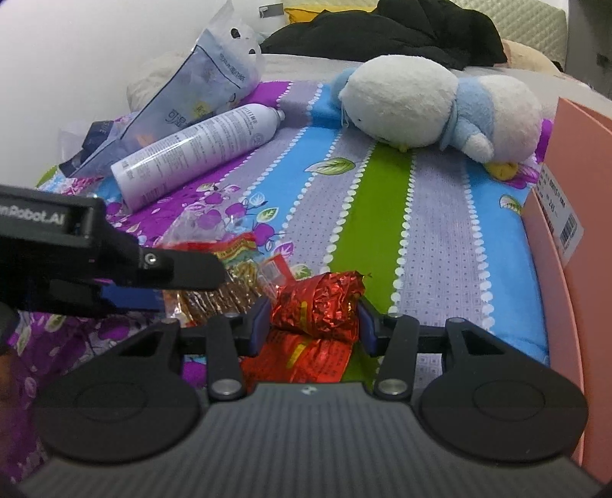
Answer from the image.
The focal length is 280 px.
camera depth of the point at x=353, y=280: 13.2 cm
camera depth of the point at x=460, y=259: 18.0 cm
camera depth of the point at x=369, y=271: 18.3 cm
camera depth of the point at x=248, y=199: 25.6 cm
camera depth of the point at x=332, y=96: 34.8 cm
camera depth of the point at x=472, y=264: 17.5 cm
